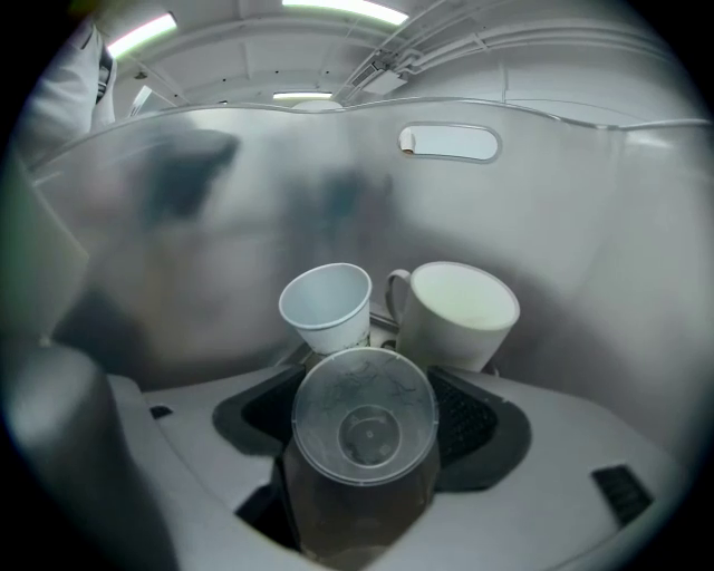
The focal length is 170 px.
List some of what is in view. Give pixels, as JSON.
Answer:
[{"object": "paper cup", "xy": [327, 303]}, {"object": "clear plastic cup", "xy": [363, 429]}]

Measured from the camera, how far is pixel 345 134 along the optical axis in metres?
0.370
